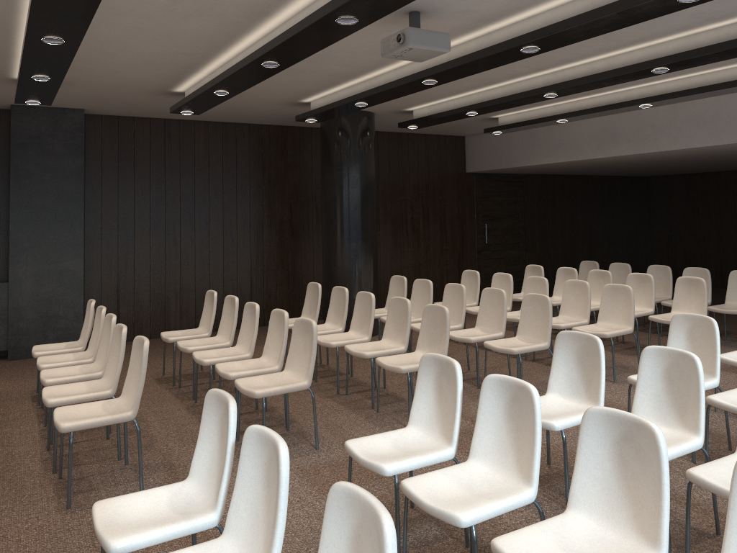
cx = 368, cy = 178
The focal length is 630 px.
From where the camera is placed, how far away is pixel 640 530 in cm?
229

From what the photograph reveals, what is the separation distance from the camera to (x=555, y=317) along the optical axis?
7.19 meters

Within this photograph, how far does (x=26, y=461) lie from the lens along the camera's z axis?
444 centimetres

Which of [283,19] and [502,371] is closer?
[283,19]

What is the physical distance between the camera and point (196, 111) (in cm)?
729

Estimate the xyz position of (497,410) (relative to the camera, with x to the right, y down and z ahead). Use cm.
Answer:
(62, 112, 304)

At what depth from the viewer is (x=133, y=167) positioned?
894cm

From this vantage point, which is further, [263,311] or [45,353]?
[263,311]

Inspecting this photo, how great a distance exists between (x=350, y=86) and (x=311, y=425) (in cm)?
372

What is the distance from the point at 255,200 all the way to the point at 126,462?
573 centimetres

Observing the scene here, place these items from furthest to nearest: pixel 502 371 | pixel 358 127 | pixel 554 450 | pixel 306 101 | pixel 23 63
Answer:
pixel 358 127 → pixel 306 101 → pixel 502 371 → pixel 23 63 → pixel 554 450

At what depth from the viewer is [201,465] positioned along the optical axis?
288 cm

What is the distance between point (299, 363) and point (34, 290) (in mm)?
4734

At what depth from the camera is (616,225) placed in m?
14.1

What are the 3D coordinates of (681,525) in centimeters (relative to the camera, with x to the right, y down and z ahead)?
(166, 184, 334)

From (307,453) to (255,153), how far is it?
6.03 meters

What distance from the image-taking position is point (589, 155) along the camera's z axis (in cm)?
952

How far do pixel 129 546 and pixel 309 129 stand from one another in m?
8.30

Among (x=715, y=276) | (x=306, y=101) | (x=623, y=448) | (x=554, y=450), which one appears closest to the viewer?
(x=623, y=448)

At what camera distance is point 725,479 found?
9.28 feet

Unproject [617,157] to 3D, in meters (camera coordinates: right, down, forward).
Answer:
(3.67, -0.32, 9.31)

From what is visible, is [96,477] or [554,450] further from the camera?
[554,450]

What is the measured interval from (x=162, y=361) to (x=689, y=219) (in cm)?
1152
